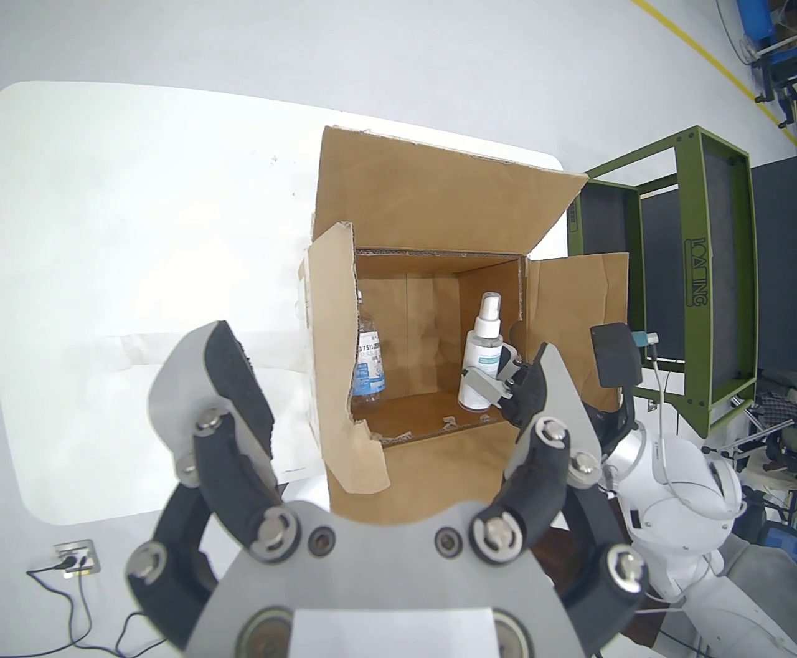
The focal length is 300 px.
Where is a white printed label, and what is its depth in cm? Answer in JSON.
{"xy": [369, 376], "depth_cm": 44.6}
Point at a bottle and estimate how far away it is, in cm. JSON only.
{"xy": [482, 343], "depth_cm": 33.4}
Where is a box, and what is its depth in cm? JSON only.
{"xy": [421, 227], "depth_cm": 32.8}
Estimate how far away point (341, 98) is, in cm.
105.3
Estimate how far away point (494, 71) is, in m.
1.30
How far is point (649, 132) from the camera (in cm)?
179.9
